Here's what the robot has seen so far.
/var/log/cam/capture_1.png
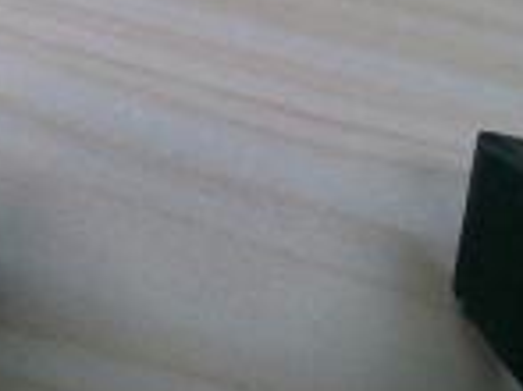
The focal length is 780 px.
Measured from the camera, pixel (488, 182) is 8.9cm away.
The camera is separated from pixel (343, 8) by 13.0cm.
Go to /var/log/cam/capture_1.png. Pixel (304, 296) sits 10.8cm from the camera.
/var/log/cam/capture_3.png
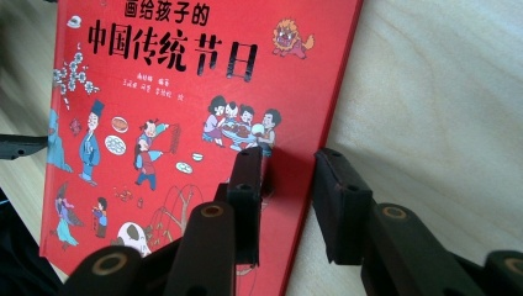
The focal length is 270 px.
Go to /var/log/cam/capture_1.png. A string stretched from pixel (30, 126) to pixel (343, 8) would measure 5.5cm.
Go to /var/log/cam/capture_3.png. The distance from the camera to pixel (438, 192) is 9.7cm.
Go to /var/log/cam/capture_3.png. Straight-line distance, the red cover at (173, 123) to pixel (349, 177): 8.3cm.
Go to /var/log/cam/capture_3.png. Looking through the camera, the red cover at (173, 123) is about 12.2cm away.
